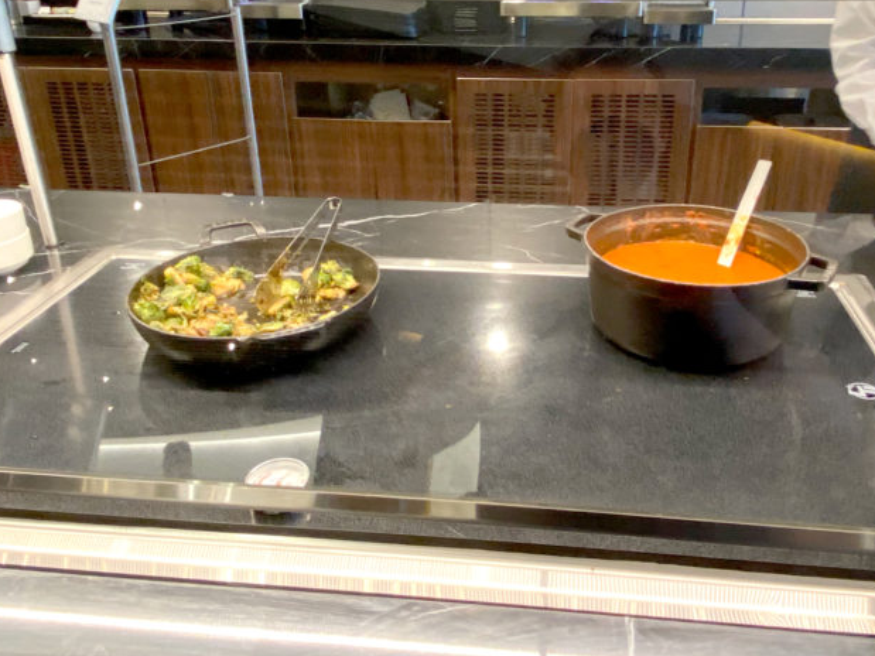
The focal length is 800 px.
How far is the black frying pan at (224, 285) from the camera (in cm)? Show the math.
Opposite edges: (128, 318), (379, 273)
Physical size: about 25.1 cm
Size in pixels = sqrt((379 - 128)^2 + (318 - 273)^2) = 255 px
Distance from the camera = focal length * physical size / size in pixels = 800 * 25.1 / 255 = 78.7 cm
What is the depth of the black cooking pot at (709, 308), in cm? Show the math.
Opposite edges: (581, 241), (836, 273)
Physical size: about 25.0 cm
Size in pixels = sqrt((836 - 581)^2 + (273 - 241)^2) = 257 px
Distance from the camera = focal length * physical size / size in pixels = 800 * 25.0 / 257 = 77.8 cm
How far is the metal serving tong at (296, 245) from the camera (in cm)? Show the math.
Opposite edges: (339, 198), (259, 309)
Physical size: about 15.8 cm
Size in pixels = sqrt((339 - 259)^2 + (309 - 198)^2) = 137 px
Distance from the camera = focal length * physical size / size in pixels = 800 * 15.8 / 137 = 92.3 cm
